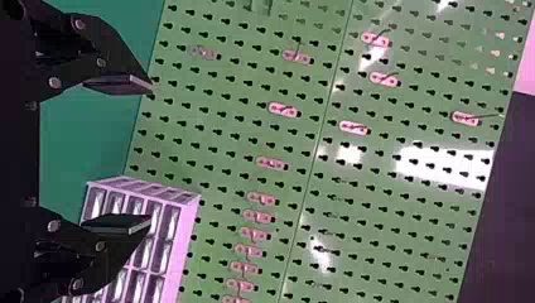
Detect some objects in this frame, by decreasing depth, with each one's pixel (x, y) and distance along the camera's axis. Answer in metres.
- pink pegboard hook: [240, 249]; 0.757 m
- pink pegboard hook: [240, 287]; 0.756 m
- pink pegboard hook: [279, 166]; 0.755 m
- pink pegboard hook: [245, 269]; 0.754 m
- pink pegboard hook: [256, 235]; 0.752 m
- pink pegboard hook: [458, 116]; 0.752 m
- pink pegboard hook: [259, 217]; 0.750 m
- pink pegboard hook: [261, 198]; 0.750 m
- pink pegboard hook: [348, 126]; 0.750 m
- green metal pegboard: [326, 128]; 0.749 m
- pink pegboard hook: [390, 80]; 0.746 m
- pink pegboard hook: [278, 109]; 0.743 m
- pink pegboard hook: [374, 39]; 0.743 m
- pink pegboard hook: [293, 56]; 0.742 m
- pink pegboard hook: [202, 51]; 0.738 m

